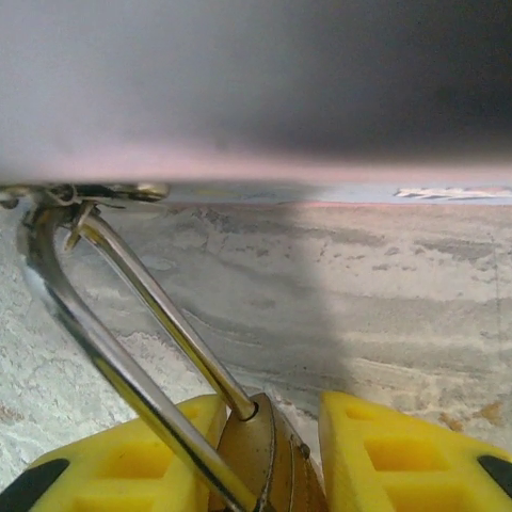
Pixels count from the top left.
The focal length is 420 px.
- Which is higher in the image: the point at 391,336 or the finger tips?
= The point at 391,336
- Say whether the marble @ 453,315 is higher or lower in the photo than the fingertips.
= Higher
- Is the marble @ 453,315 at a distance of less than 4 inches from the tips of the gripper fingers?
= Yep
